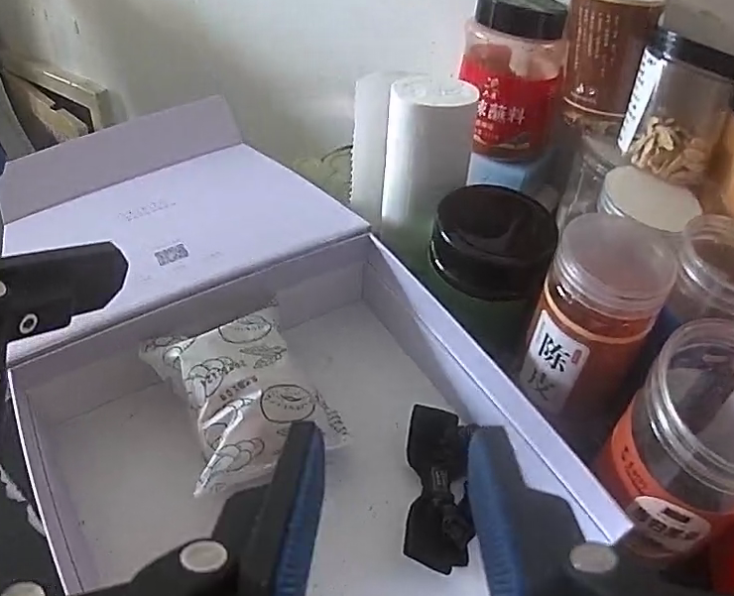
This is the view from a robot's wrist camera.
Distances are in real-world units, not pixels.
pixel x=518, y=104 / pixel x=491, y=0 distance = 0.072 m
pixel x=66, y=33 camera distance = 0.789 m
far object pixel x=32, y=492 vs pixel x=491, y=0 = pixel x=491, y=0
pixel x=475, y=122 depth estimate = 0.391 m
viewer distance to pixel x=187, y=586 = 0.072 m
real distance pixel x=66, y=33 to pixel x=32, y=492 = 0.762 m
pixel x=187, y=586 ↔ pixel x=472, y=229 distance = 0.300 m
